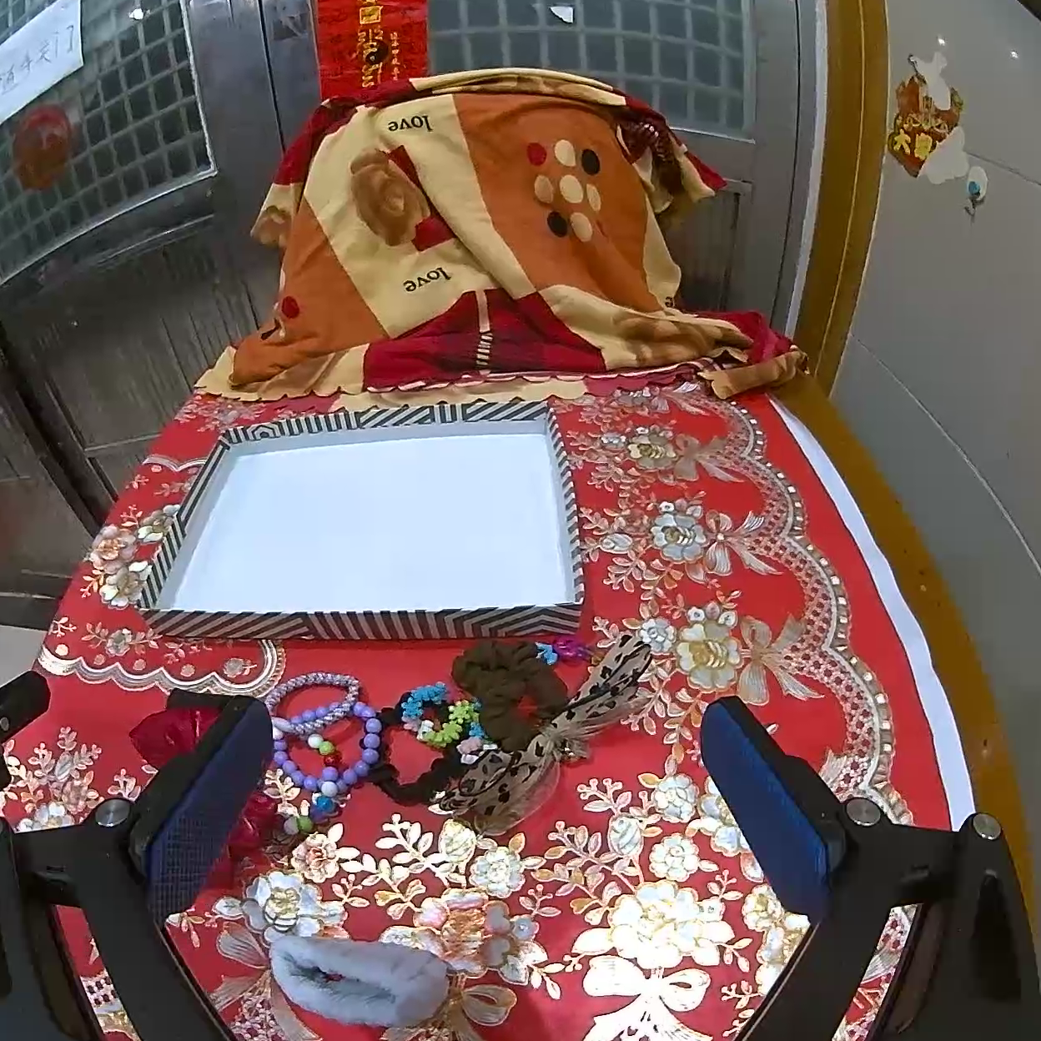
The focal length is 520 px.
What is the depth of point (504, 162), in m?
0.513
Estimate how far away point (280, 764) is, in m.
0.282
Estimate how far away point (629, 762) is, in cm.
27.7
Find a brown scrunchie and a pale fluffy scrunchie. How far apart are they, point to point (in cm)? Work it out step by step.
Brown scrunchie: at (508, 682), depth ≈ 28.8 cm
Pale fluffy scrunchie: at (358, 978), depth ≈ 17.4 cm
Gap in the image plane ≈ 14.3 cm
Depth gap = 28.8 − 17.4 = 11.4 cm
Distance = √(gap in the image plane² + depth gap²) = √(14.3² + 11.4²) = 18.3 cm
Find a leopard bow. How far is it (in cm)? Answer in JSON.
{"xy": [550, 749], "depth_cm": 26.7}
